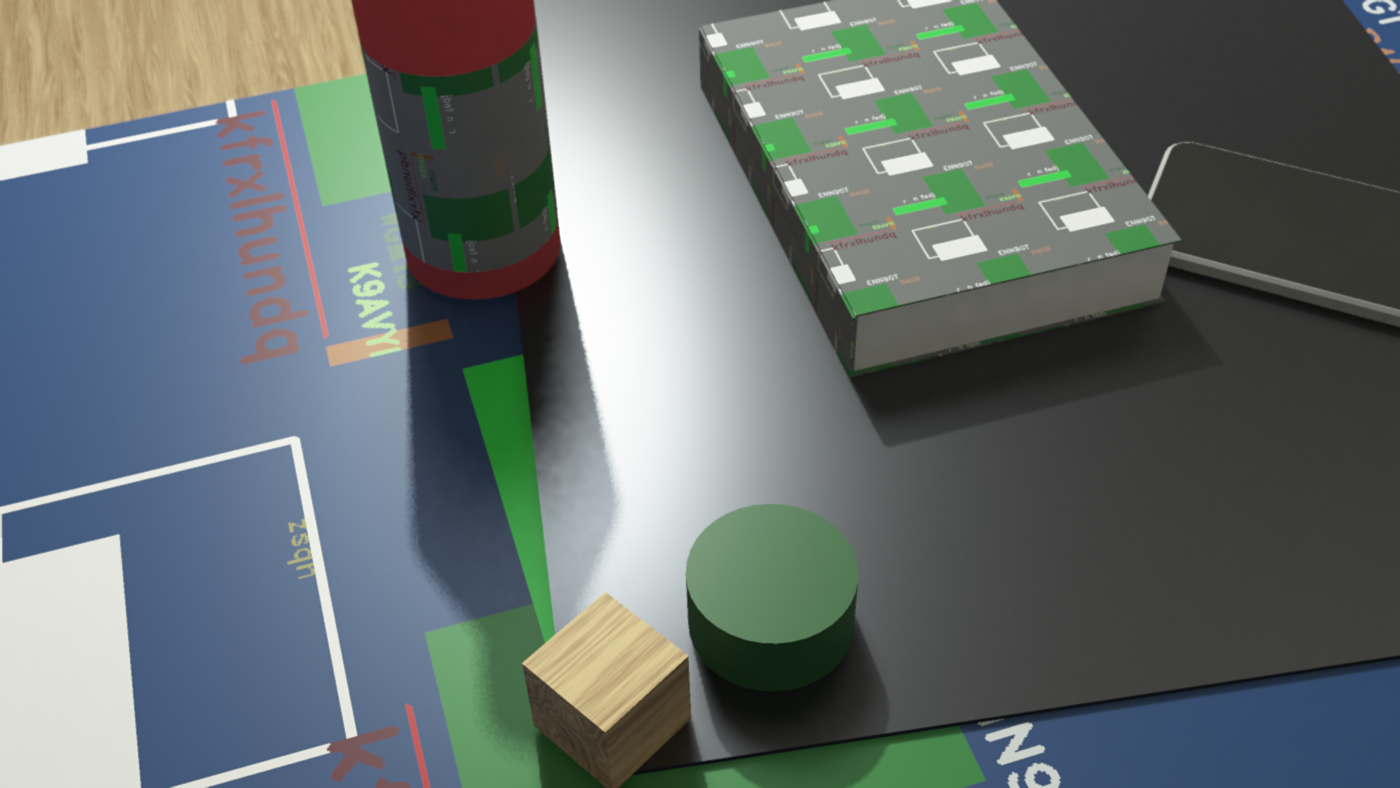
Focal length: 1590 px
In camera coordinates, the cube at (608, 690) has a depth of four hundred seventy-eight millimetres.
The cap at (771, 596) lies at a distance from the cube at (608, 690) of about sixty-five millimetres.
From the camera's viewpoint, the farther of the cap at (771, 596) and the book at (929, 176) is the book.
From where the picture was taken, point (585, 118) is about seven hundred twenty-nine millimetres away.
